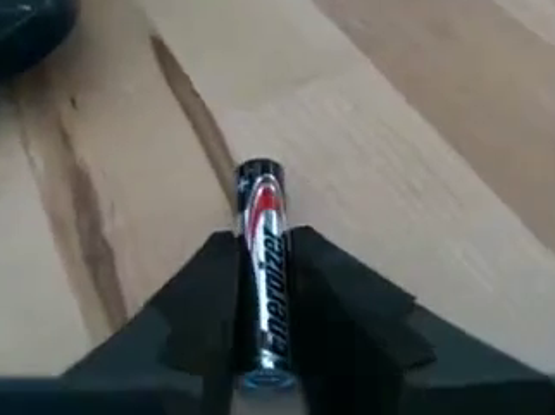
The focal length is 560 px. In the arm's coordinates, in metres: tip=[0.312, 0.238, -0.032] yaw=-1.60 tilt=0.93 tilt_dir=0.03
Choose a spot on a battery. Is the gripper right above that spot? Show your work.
Battery: at (264, 359)
Going straight down, the gripper lands at: (269, 259)
Error right in the picture ≈ -0.002 m
Error up in the picture ≈ -0.022 m
Picture right, in the arm's axes = (cos(yaw), sin(yaw)) = (cos(-1.60), sin(-1.60)) = (-0.029, -1.000)
Picture up, in the arm's axes = (-sin(yaw), cos(yaw)) = (1.000, -0.029)
Move = error right * picture right + error up * picture up = -0.002 * (-0.029, -1.000) + (-0.022) * (1.000, -0.029) = (-0.022, 0.003) m
Target = tip + move = (0.312, 0.238) + (-0.022, 0.003) = (0.290, 0.241) m
Length of the move = sqrt((-0.022)^2 + 0.003^2) = 0.022 m
Lined up (within 0.02 m)? 0.022 >= 0.02, so no
